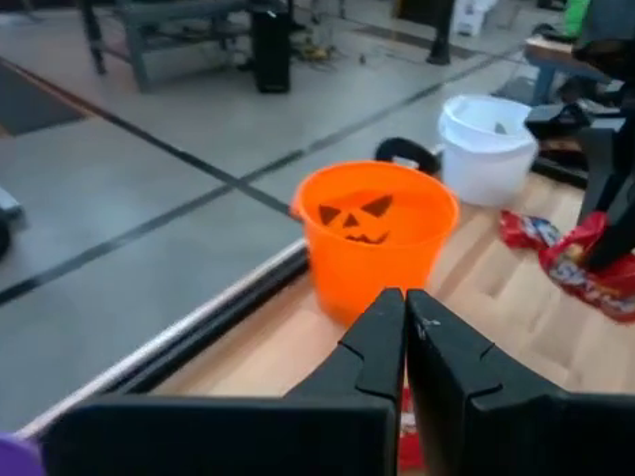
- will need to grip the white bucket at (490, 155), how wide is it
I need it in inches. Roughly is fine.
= 5
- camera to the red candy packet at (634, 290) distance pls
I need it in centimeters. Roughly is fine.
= 23
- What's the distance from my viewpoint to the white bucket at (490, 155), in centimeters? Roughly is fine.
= 57
